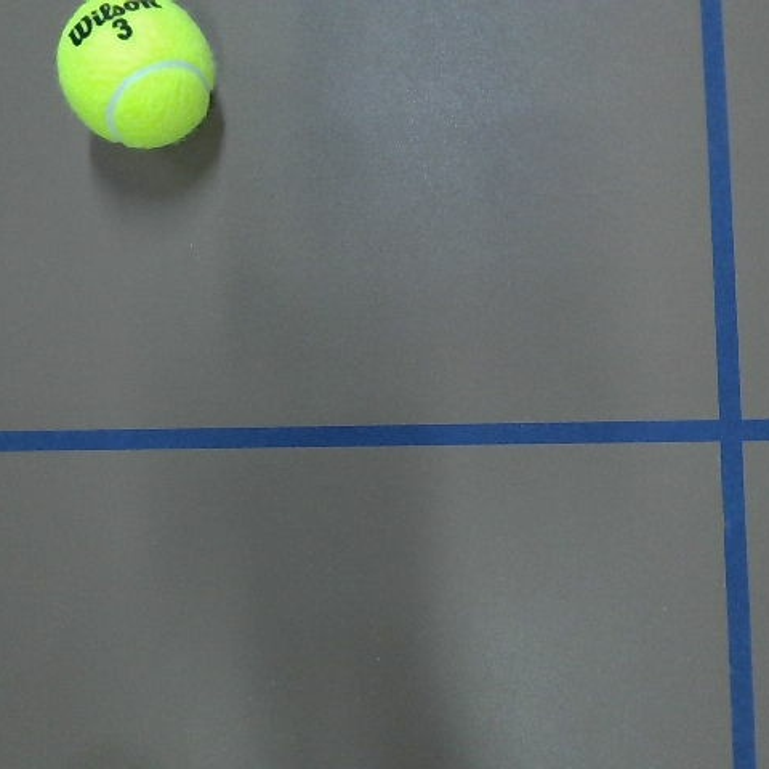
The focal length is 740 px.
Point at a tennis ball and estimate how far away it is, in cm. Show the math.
Location: (135, 64)
Endpoints: (58, 74), (215, 74)
Size in pixels = 215 - 58 = 157 px
Real size ~ 6.8 cm
Distance from the camera = focal length * real size / size in pixels = 740 * 6.8 / 157 = 32.1 cm
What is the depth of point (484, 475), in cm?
35.3
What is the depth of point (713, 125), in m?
0.356
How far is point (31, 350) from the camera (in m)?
0.374
